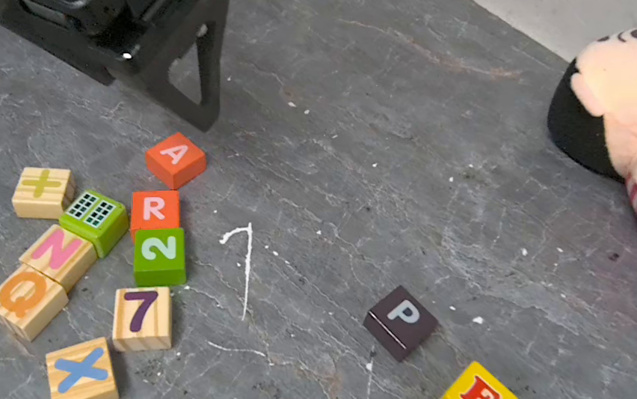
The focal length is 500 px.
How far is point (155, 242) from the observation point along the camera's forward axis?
0.292 meters

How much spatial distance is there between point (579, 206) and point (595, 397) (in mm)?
148

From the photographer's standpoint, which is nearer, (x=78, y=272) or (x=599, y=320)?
(x=78, y=272)

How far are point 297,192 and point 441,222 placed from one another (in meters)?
0.103

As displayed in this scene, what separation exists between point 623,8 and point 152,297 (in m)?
0.484

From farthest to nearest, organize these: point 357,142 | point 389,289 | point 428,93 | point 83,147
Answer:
point 428,93 → point 357,142 → point 83,147 → point 389,289

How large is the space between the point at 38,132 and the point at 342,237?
9.06 inches

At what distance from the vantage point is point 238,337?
27.7cm

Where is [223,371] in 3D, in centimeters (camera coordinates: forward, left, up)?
(26.2, 5.2, -8.8)

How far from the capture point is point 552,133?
1.391 ft

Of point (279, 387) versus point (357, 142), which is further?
point (357, 142)

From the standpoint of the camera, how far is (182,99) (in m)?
0.256

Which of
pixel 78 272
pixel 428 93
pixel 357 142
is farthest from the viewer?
pixel 428 93

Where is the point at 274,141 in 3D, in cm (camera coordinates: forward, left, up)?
(39.0, 3.6, 3.9)

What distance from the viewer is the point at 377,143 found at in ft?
1.329

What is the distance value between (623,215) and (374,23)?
0.276m

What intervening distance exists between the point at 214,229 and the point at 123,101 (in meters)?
0.141

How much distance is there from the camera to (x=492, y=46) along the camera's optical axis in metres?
0.523

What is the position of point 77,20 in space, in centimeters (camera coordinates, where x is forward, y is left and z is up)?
(21.2, 10.1, 6.8)

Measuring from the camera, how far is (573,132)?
0.399 m

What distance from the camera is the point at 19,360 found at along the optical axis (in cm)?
24.8

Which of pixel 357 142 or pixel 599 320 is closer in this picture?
pixel 599 320

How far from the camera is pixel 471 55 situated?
1.665ft
